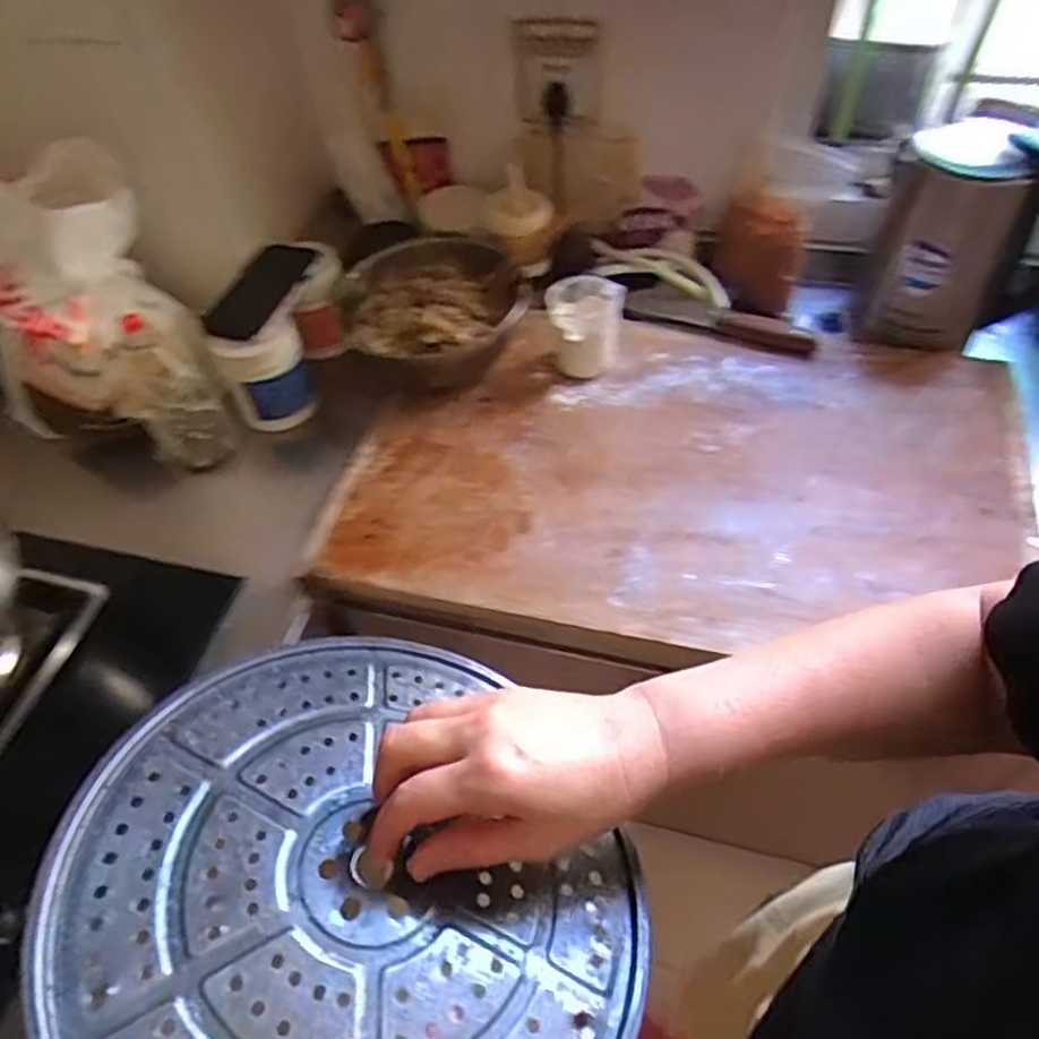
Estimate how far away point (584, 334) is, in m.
0.807
